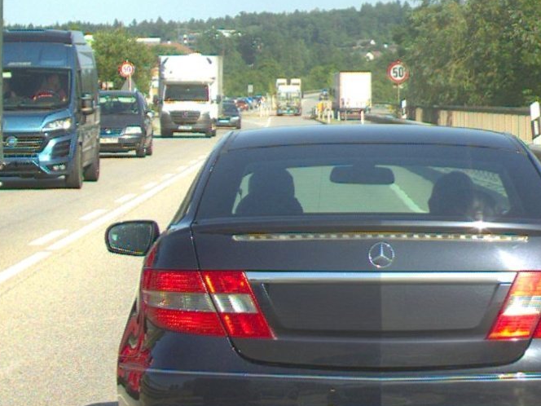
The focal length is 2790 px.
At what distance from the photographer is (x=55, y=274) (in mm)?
23278

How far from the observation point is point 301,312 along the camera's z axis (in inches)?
324

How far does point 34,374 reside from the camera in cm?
1505

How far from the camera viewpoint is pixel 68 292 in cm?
2113

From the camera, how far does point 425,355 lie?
8.31 meters

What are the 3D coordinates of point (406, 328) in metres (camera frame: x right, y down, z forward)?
(0.40, 0.36, 8.18)

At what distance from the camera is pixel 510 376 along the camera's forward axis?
8.20 metres

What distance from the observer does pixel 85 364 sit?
15.6 meters

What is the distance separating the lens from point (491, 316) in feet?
26.7

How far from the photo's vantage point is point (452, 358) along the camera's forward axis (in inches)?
316
